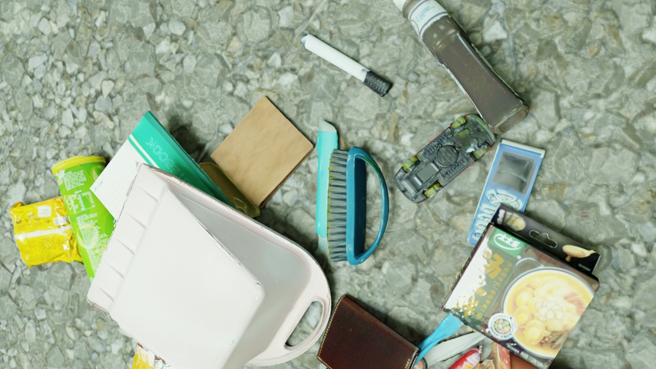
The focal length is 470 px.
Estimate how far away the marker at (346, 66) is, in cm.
57.9
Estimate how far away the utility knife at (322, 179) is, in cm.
60.0
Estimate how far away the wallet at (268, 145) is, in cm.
62.3
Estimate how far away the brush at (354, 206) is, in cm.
56.5
